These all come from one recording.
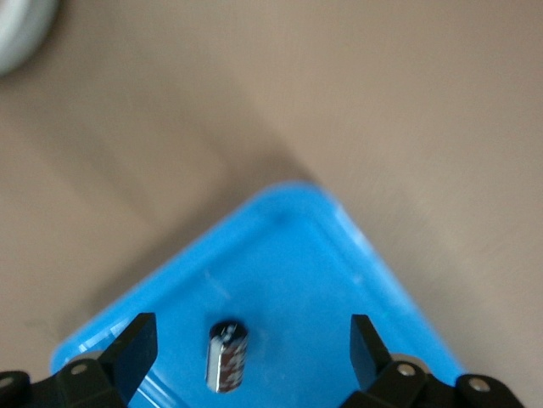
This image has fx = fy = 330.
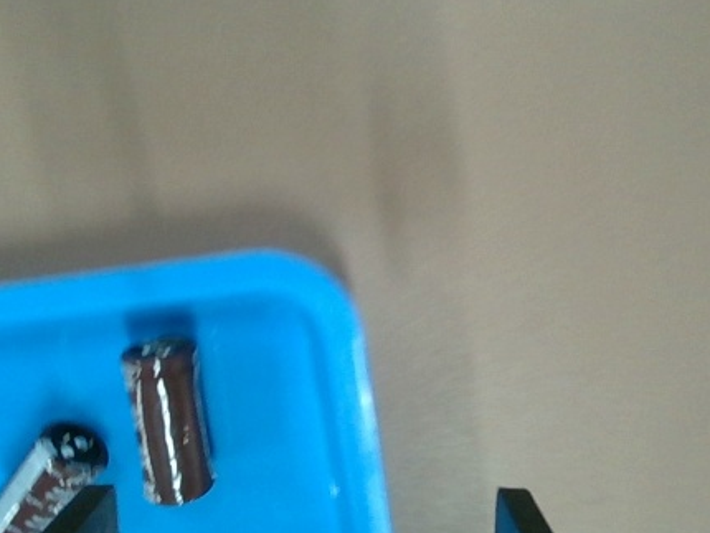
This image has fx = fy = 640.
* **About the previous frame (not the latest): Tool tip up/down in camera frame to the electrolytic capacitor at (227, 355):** Down.
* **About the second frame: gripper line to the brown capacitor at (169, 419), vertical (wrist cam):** Up: 0.002 m.
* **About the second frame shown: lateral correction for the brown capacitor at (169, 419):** Left: 0.058 m.
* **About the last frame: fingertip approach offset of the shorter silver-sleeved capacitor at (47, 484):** 0.097 m.
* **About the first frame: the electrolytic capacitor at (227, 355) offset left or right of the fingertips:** Left: 0.027 m.
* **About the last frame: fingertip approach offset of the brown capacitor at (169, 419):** 0.079 m.
